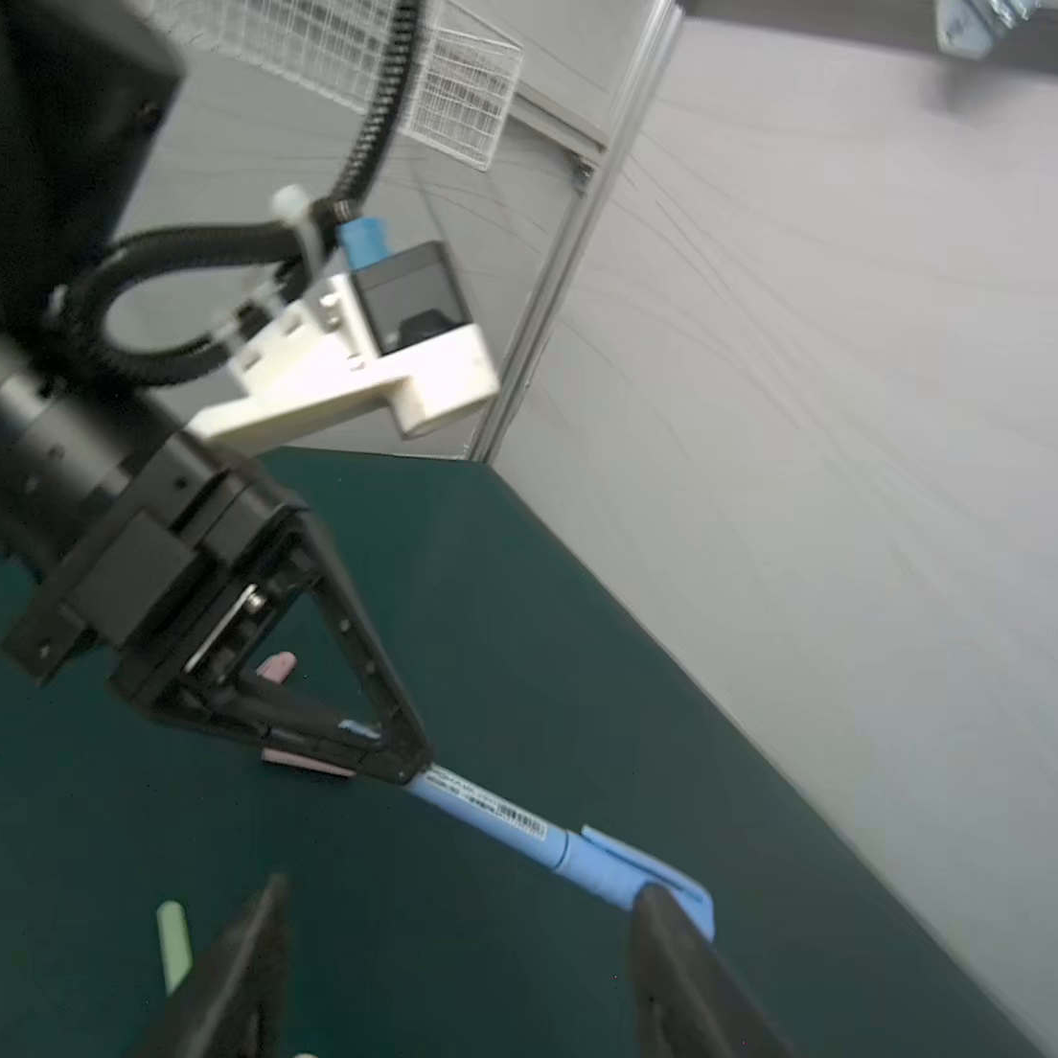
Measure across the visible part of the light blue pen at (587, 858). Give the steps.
Real span ≈ 10.8 cm
Opposite edges: (415, 776), (713, 919)
Span in the image = √((713 - 415)² + (919 - 776)²) = 331 px
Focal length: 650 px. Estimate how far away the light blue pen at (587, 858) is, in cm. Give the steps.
Distance = focal length × real span / span in the image = 650 × 10.8 / 331 = 21.2 cm
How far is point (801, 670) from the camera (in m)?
0.616
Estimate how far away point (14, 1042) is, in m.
0.259
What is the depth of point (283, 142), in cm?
60.2
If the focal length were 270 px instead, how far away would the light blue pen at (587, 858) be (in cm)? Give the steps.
Distance = focal length × real span / span in the image = 270 × 10.8 / 331 = 8.8 cm
